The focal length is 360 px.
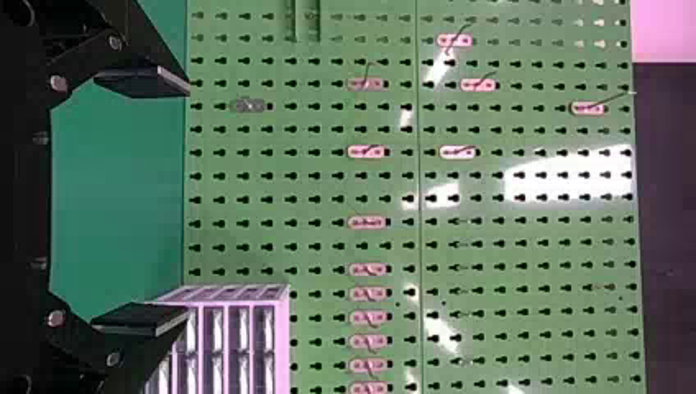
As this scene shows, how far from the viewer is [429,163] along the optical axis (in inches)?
30.24

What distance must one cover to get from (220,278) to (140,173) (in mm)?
275

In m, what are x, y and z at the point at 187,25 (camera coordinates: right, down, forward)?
(-0.342, -0.374, 0.755)

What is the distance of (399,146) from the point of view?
76.6 centimetres

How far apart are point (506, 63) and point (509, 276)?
473 millimetres

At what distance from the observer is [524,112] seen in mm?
785

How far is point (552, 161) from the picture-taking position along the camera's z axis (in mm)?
783

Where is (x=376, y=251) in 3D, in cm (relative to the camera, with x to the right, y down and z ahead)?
(6.3, 11.2, 75.4)

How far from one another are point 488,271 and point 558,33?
22.17 inches

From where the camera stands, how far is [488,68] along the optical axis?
0.786 meters

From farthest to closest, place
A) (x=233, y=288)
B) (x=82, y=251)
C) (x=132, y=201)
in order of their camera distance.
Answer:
(x=233, y=288) → (x=132, y=201) → (x=82, y=251)

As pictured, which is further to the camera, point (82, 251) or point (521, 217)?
point (521, 217)

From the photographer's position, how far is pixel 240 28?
761 mm

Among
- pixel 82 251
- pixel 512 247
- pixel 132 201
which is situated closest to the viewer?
pixel 82 251

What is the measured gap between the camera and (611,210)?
2.574ft

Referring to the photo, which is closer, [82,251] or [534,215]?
[82,251]

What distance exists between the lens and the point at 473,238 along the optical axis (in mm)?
766

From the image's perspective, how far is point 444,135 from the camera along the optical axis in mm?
773

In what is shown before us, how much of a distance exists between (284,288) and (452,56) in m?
0.613

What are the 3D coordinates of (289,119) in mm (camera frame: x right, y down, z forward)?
(-122, -172, 757)

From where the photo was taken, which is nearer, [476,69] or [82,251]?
[82,251]

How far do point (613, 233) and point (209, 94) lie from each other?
936 mm

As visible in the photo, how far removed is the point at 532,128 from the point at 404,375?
1.983 ft
